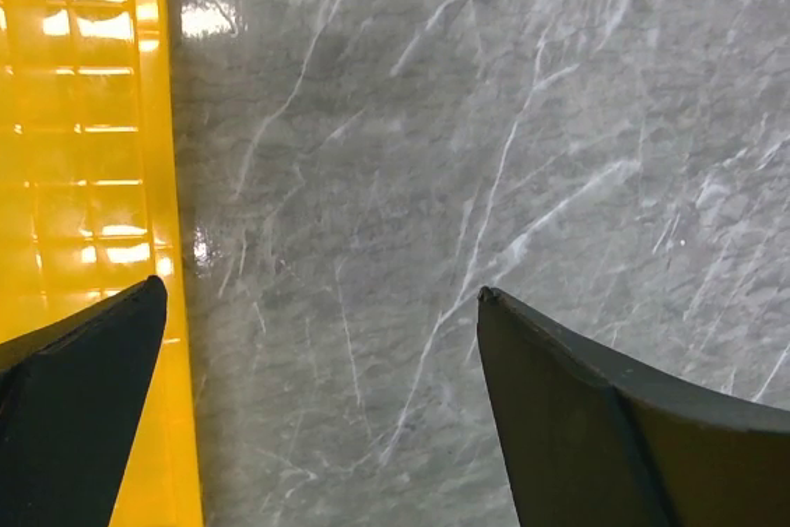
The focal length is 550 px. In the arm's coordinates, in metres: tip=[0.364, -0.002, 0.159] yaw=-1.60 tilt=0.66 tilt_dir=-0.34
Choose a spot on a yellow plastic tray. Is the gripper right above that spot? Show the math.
Yellow plastic tray: pixel (37, 207)
Spot straight below the gripper: (267, 195)
Gap right in the picture ≈ -0.112 m
Gap up in the picture ≈ -0.001 m
Picture right, in the arm's axes = (cos(yaw), sin(yaw)) = (cos(-1.60), sin(-1.60)) = (-0.029, -1.000)
Picture up, in the arm's axes = (-sin(yaw), cos(yaw)) = (1.000, -0.029)
Move = gap right × picture right + gap up × picture up = -0.112 × (-0.029, -1.000) + (-0.001) × (1.000, -0.029) = (0.002, 0.112) m
Target = tip + move = (0.364, -0.002) + (0.002, 0.112) = (0.366, 0.110) m
Length of the move = √(0.002² + 0.112²) = 0.112 m
Lined up (within 0.02 m)? 0.112 ≥ 0.02, so no
